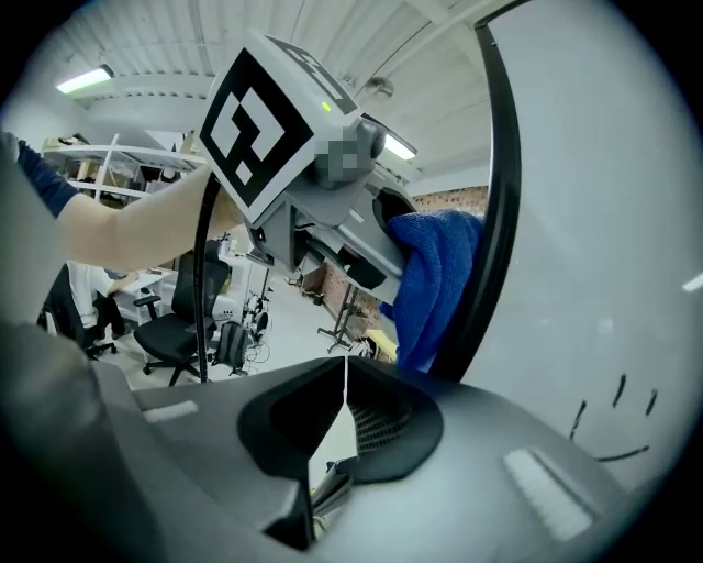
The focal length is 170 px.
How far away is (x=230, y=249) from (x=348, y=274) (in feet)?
5.199

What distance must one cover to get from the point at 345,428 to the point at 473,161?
2.557 meters

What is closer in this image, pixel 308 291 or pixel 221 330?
pixel 221 330

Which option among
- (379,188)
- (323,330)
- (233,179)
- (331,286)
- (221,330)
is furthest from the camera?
(331,286)

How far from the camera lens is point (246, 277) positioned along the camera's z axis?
1480mm

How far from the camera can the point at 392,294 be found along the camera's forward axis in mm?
119

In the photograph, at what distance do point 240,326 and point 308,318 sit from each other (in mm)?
1571

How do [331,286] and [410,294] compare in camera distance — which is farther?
[331,286]

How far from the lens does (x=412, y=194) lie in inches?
67.22

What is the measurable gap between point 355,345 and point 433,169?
2.163m

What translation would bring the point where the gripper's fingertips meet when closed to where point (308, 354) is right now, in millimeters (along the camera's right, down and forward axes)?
(-466, 824, 1730)

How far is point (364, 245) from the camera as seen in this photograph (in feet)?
0.347

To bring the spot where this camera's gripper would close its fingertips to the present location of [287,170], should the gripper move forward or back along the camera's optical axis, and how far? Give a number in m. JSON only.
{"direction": "back", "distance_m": 0.031}

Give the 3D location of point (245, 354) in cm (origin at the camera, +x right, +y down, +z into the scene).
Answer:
(-97.0, 70.5, 135.4)

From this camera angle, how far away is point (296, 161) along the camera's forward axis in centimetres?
7.1

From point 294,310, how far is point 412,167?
2871mm

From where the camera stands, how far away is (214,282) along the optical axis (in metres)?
1.017

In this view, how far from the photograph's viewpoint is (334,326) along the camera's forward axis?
110.82 inches

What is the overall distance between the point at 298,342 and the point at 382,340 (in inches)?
47.13

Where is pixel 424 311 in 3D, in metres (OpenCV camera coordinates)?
(0.050, 0.021, 0.102)

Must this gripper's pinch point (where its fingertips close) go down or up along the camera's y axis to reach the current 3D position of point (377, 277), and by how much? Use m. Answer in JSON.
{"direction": "up", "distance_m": 0.055}

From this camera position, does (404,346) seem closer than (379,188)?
Yes

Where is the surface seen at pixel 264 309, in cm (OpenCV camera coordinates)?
(-108.6, 38.3, 200.5)

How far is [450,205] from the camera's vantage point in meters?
1.337

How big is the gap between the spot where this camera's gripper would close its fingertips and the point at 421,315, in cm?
6.2

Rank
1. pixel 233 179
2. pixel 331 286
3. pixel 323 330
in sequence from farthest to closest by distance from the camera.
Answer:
pixel 331 286 → pixel 323 330 → pixel 233 179

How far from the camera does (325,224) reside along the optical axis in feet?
0.320
